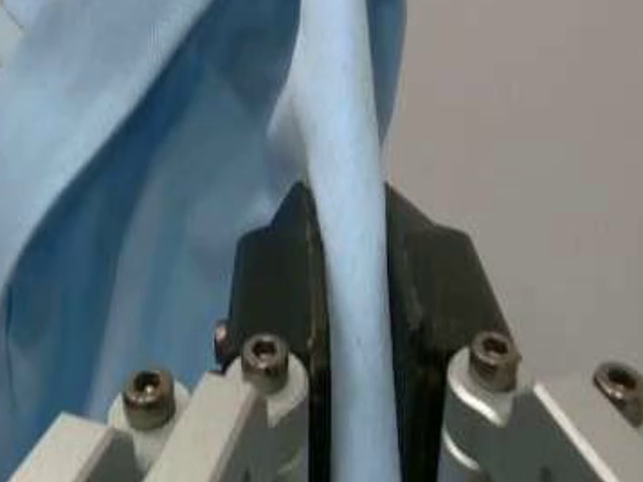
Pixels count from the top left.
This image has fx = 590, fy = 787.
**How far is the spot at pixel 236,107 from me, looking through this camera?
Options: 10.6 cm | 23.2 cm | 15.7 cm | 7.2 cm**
15.7 cm

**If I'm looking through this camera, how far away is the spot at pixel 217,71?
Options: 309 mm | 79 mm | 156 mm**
156 mm

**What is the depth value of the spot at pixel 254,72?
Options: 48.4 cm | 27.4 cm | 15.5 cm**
15.5 cm

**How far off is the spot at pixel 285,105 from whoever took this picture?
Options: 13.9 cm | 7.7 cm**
13.9 cm

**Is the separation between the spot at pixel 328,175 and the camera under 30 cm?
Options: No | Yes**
Yes

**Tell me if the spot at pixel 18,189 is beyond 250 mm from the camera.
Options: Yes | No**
No

